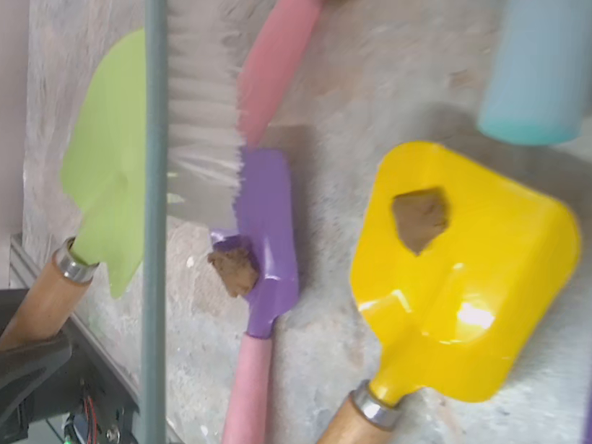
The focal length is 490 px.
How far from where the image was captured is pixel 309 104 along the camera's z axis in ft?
0.880

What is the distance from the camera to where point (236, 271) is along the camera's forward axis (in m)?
0.297

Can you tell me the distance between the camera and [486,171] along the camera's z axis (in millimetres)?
193

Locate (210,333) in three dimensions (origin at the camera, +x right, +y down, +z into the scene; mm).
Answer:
(-62, 73, 345)

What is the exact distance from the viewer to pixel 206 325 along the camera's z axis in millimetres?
348

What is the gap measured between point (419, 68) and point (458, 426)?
0.454 feet

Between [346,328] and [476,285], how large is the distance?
7.6 cm

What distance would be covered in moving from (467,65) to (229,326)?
201 mm

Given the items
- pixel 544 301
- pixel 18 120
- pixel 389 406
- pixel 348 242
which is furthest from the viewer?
pixel 18 120

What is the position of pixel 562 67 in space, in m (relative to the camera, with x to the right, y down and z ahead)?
(0.074, -0.043, 0.170)

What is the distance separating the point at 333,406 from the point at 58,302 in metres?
0.151

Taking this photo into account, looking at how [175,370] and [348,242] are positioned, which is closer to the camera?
[348,242]

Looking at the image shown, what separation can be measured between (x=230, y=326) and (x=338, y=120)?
14.8cm

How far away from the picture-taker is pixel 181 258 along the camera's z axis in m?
0.364

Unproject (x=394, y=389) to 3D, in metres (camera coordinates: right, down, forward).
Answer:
(0.038, 0.067, 0.236)

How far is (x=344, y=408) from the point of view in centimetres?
24.5

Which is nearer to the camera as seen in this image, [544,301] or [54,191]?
[544,301]

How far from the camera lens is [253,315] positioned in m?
0.298

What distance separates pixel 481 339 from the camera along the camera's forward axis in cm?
21.1

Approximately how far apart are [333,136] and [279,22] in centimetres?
6.0

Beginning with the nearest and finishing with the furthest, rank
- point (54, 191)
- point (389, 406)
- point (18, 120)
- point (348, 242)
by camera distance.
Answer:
point (389, 406), point (348, 242), point (54, 191), point (18, 120)

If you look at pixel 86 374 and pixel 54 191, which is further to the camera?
pixel 54 191

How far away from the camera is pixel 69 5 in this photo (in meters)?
0.487
